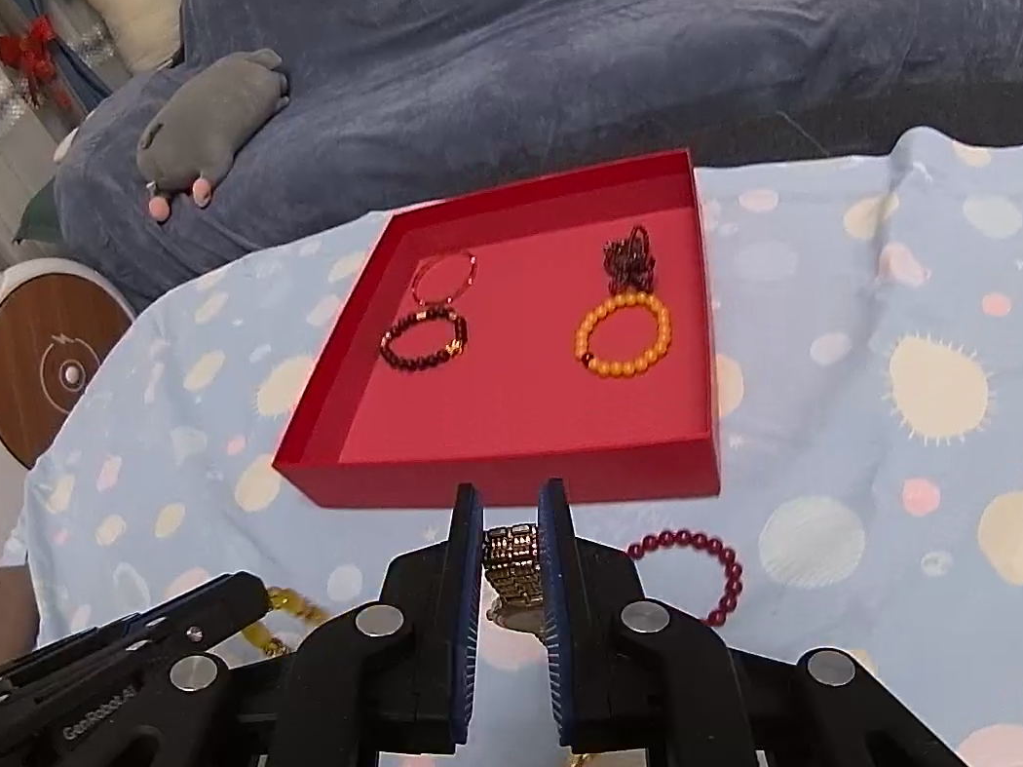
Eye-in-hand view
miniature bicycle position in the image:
Not in this picture
